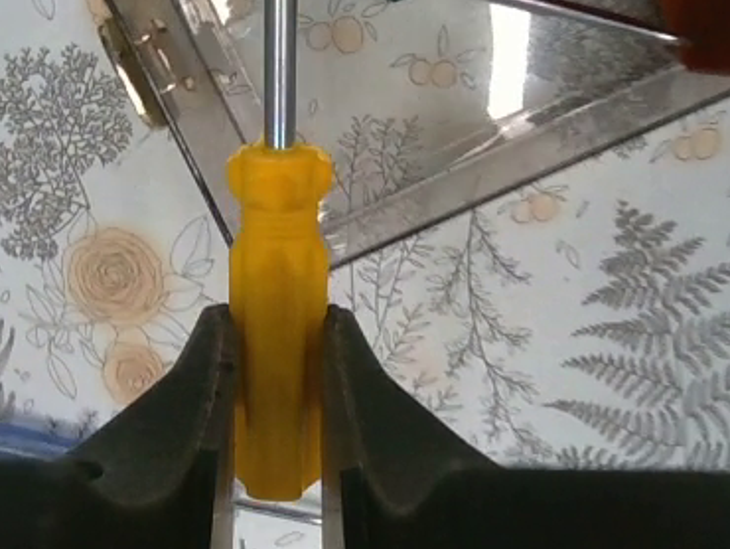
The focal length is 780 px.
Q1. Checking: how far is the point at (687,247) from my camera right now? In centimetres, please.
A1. 29.3 centimetres.

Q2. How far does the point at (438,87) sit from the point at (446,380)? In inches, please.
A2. 4.4 inches.

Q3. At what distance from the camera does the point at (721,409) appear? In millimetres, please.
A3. 312 millimetres.

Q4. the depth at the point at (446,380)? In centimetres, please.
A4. 30.8 centimetres.

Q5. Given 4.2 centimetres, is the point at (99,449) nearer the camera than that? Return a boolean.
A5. False

